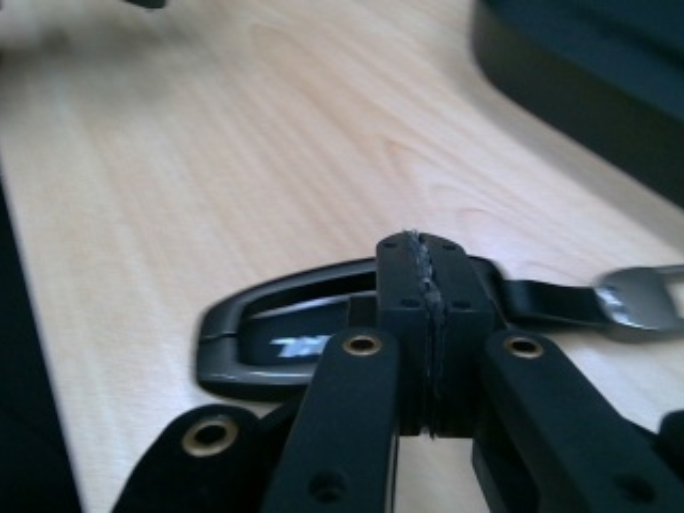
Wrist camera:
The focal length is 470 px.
Work out whether pixel column 464, row 289 or pixel column 415, row 148 is the more distant one. -> I'd go with pixel column 415, row 148.
Work out whether pixel column 300, row 191 or pixel column 663, row 302 is the more distant one. -> I'd go with pixel column 300, row 191.
Work out whether pixel column 571, row 347 or pixel column 328, row 24 is the more distant one. -> I'd go with pixel column 328, row 24.
Camera distance of pixel column 588, row 182? No need to be exact. -> Estimated at 6 in.
I'm wondering how far pixel column 415, row 148 is from pixel column 328, row 24. No need to be exact. -> Estimated: 4 in.
In the actual world, pixel column 588, row 182 is how far from pixel column 300, row 191? No need to be exact. -> About 4 in.
Could you work out the distance between pixel column 663, row 302 and pixel column 464, row 289? No need to be exact. -> About 3 in apart.
